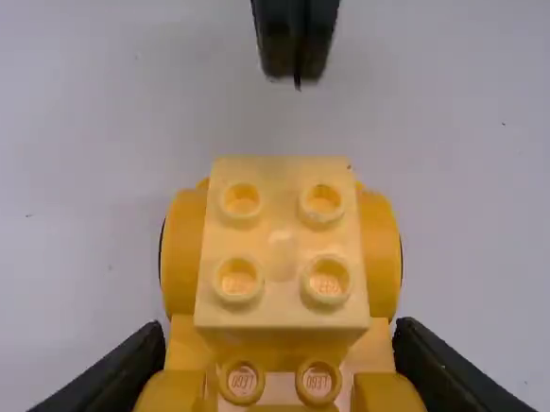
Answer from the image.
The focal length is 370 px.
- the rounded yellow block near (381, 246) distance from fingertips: 1.4 in
